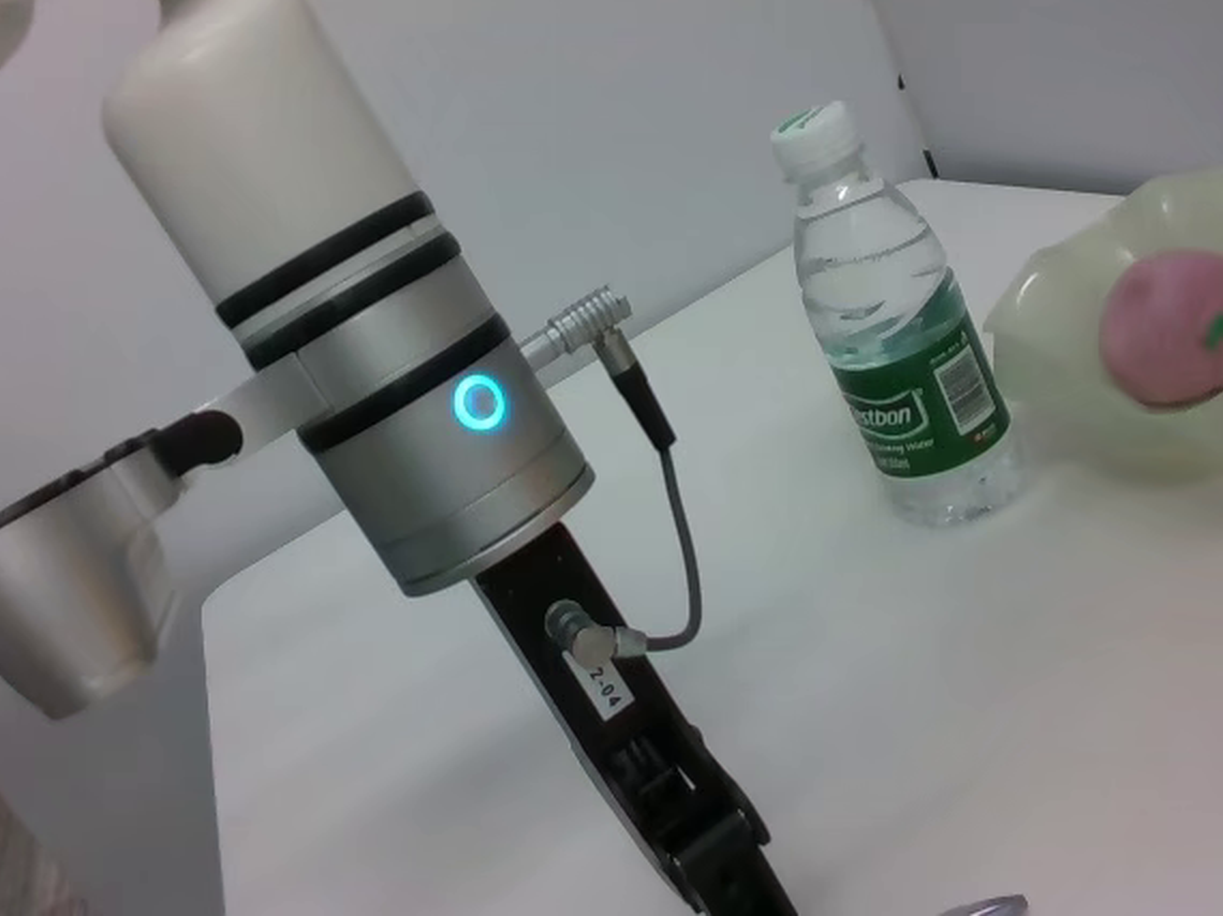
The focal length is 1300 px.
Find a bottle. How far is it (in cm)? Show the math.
Location: (891, 324)
Edges: (802, 115), (977, 516)
Apparent span = √((977 - 802)² + (516 - 115)²) = 438 px
Physical span ≈ 18.2 cm
Depth = focal length × physical span / apparent span = 1300 × 18.2 / 438 = 54.0 cm
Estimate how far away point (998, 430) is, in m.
0.528
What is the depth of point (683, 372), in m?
0.850
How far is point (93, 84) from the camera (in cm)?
80.2
